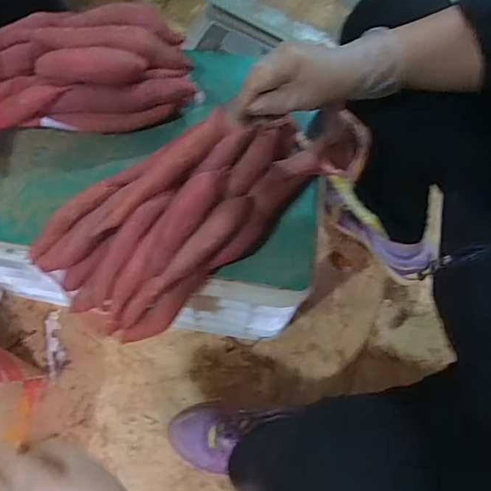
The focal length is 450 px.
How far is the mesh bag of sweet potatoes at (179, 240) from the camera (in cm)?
48.9
